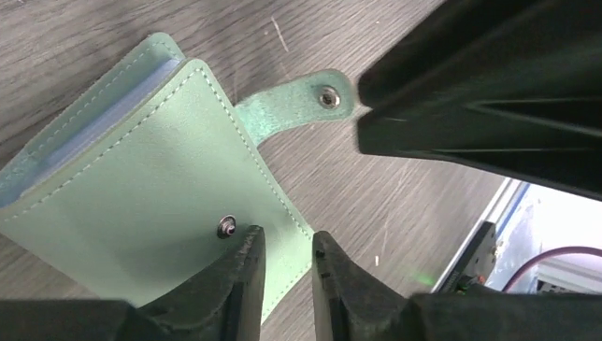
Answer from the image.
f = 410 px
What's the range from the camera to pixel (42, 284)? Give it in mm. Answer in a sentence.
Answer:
In this image, the depth of pixel (42, 284) is roughly 125 millimetres.
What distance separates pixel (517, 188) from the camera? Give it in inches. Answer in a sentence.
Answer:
From the lens, pixel (517, 188) is about 20 inches away.
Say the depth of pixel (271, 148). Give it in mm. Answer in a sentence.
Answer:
The estimated depth of pixel (271, 148) from the camera is 187 millimetres.
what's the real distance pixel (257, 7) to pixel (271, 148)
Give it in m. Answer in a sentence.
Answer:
Taking depth into account, pixel (257, 7) and pixel (271, 148) are 0.06 metres apart.
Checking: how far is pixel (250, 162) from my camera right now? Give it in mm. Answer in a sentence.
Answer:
The z-distance from the camera to pixel (250, 162) is 134 millimetres.
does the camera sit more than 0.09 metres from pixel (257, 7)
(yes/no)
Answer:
Yes
